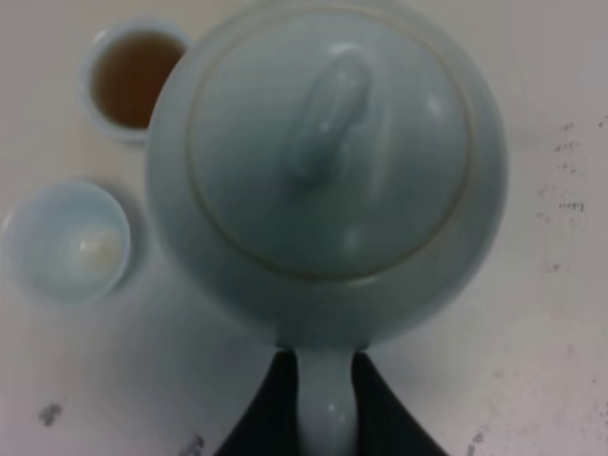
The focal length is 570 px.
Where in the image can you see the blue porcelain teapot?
(328,161)

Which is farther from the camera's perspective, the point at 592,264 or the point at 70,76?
the point at 70,76

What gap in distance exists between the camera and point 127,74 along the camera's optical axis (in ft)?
0.846

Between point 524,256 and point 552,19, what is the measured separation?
113 millimetres

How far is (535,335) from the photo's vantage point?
0.841ft

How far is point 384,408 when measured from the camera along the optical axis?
9.6 cm

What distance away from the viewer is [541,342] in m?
0.256

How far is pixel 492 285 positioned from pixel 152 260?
0.526 ft

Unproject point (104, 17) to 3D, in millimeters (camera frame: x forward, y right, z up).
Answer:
(310, -109, 114)

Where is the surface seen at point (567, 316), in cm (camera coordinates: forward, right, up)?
(25.6, 11.4, -3.7)

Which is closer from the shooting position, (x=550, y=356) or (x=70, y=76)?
(x=550, y=356)

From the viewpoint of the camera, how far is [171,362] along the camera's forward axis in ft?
0.895

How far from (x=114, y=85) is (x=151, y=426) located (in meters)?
0.156

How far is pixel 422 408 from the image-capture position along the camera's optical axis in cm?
25.6

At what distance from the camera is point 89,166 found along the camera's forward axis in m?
0.295

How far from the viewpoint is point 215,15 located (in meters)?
0.296

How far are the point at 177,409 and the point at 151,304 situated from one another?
51 mm
